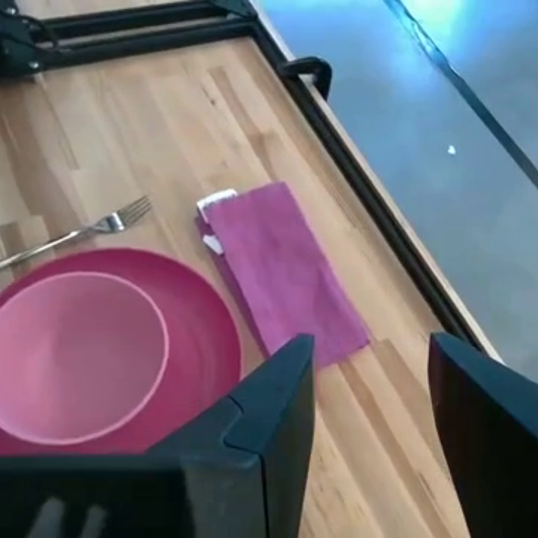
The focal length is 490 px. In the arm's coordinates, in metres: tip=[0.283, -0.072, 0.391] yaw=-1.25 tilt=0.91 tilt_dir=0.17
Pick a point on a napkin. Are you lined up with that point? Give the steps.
Napkin: at (295, 301)
Where the gripper would land if lowered vertically: (255, 507)
Offset right in the image ≈ 0.028 m
Offset up in the image ≈ 0.213 m
Image right, in the arm's axes = (cos(yaw), sin(yaw)) = (cos(-1.25), sin(-1.25)) = (0.315, -0.949)
Image up, in the arm's axes = (-sin(yaw), cos(yaw)) = (0.949, 0.315)
Move = offset right × image right + offset up × image up = 0.028 × (0.315, -0.949) + 0.213 × (0.949, 0.315) = (0.211, 0.041) m
Target = tip + move = (0.283, -0.072) + (0.211, 0.041) = (0.494, -0.031) m
Length of the move = √(0.211² + 0.041²) = 0.215 m
Lined up (within 0.02 m)? 0.215 ≥ 0.02, so no
